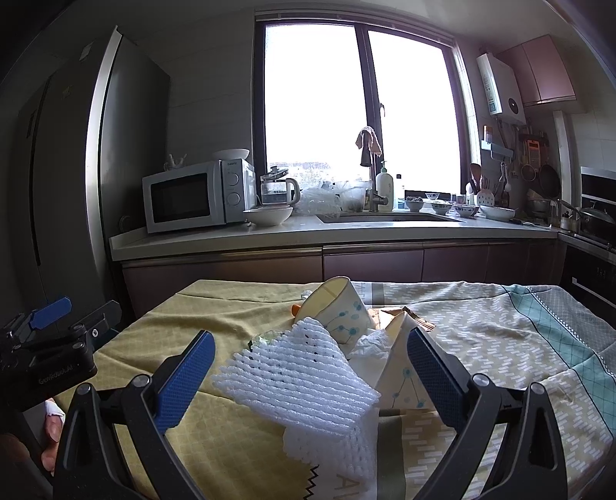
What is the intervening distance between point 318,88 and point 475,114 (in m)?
1.07

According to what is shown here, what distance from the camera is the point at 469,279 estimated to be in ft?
2.50

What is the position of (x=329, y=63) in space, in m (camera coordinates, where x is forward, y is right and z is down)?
(1.063, 0.122, -1.264)

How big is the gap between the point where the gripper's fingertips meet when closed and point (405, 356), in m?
0.09

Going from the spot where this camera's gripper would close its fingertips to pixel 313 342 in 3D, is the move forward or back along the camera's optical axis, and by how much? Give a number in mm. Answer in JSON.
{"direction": "forward", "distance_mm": 68}

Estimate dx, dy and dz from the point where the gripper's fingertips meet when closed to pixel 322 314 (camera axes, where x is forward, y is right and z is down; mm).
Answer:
(126, 13, 15)

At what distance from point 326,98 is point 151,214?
3.748 feet

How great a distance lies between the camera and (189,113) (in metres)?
0.98

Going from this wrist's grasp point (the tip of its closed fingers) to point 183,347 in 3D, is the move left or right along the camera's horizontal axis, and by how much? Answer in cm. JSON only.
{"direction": "left", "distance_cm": 18.2}

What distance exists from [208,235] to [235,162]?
11.78 inches

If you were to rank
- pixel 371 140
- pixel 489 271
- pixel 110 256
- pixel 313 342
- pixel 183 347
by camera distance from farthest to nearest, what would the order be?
pixel 371 140
pixel 489 271
pixel 110 256
pixel 183 347
pixel 313 342

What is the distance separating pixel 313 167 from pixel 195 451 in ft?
4.42

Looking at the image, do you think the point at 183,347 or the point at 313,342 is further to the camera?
the point at 183,347

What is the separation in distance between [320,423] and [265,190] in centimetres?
114.6

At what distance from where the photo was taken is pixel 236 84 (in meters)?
0.96

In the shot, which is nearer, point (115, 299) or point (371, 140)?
point (115, 299)

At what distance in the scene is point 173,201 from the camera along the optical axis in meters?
0.80

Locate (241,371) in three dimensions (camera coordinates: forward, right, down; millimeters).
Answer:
(165, -52, 81)

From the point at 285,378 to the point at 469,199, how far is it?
1.64 m

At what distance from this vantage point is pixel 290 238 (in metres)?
0.68

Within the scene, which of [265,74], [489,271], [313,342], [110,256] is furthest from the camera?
[265,74]

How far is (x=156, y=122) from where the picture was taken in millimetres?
866

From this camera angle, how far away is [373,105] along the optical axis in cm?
115.2

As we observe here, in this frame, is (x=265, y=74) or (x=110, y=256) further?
(x=265, y=74)

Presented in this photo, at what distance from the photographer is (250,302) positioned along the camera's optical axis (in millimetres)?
431

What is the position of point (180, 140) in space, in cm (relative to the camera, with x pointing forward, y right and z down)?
(101.5, -70.6, -69.2)

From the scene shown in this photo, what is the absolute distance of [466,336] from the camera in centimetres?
28.1
